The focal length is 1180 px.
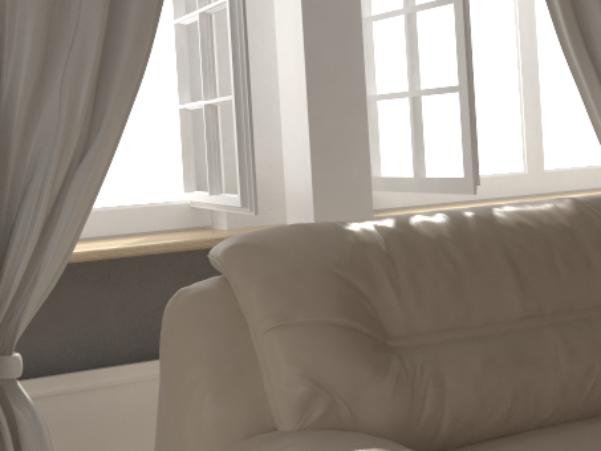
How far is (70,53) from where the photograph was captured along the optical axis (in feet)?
9.32

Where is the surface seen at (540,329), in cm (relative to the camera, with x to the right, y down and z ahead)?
(51, 22, 247)

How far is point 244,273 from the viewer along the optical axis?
2.37 m

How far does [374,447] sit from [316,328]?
340 millimetres

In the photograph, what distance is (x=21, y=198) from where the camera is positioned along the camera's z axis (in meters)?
2.87

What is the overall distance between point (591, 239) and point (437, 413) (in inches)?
24.1

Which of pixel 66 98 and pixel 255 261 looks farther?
pixel 66 98

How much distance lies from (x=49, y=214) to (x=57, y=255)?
103 millimetres

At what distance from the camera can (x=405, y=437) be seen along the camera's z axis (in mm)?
2265

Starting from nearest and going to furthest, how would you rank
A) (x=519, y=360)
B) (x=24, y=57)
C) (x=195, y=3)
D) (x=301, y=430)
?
1. (x=301, y=430)
2. (x=519, y=360)
3. (x=24, y=57)
4. (x=195, y=3)

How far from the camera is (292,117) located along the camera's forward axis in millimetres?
3600

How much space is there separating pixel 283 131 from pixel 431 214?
113cm

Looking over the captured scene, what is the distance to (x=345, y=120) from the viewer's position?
355cm

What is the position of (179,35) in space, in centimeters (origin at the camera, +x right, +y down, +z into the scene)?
(-38, -61, 377)

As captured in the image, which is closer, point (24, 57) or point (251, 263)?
point (251, 263)

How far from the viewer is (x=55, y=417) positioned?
11.5ft

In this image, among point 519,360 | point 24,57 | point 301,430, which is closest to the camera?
point 301,430

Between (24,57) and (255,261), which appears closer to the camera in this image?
(255,261)

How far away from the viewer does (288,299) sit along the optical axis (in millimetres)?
2299

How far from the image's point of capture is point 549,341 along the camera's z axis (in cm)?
245

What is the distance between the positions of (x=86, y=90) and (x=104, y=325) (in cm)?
102

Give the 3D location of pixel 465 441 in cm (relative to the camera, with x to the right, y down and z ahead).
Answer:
(33, 42, 235)

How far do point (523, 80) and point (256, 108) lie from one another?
1.15 meters
